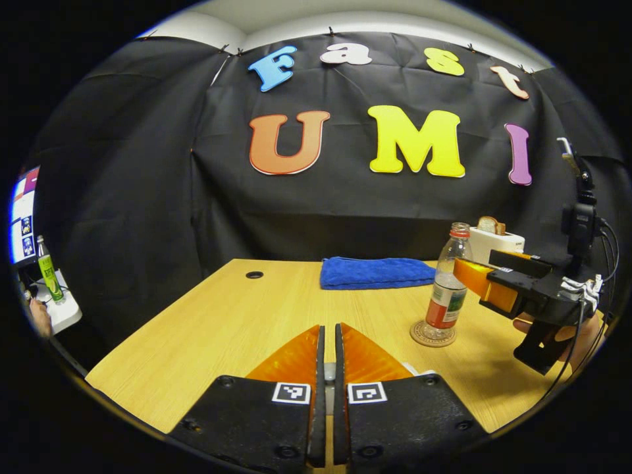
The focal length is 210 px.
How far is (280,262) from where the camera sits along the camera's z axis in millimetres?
722

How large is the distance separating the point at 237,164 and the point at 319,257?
0.493 metres

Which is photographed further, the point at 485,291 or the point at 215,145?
the point at 215,145

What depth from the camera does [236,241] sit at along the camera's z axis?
768 millimetres

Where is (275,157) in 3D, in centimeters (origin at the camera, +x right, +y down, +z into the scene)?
(-14.8, -32.3, 69.2)

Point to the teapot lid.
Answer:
[328,374]

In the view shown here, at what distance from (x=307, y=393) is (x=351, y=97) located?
87.9 centimetres

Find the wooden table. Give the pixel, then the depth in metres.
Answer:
[229,322], 0.348 metres

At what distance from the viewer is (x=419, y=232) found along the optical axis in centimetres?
63.0

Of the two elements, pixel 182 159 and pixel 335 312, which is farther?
pixel 182 159

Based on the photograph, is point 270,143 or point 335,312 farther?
point 270,143

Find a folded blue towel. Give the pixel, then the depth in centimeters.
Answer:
(376, 271), 53.7 centimeters

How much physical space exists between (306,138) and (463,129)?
1.901 ft

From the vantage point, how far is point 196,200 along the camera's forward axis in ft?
2.383

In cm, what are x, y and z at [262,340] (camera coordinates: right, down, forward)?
(-9.3, 19.5, 30.4)

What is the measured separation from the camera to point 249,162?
0.706 metres

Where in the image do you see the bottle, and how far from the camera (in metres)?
(447, 290), 0.250 metres

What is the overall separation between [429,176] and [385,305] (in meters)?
0.486

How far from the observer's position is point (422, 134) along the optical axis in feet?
1.872

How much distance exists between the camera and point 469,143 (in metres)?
0.529

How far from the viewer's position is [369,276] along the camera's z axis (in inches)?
20.28
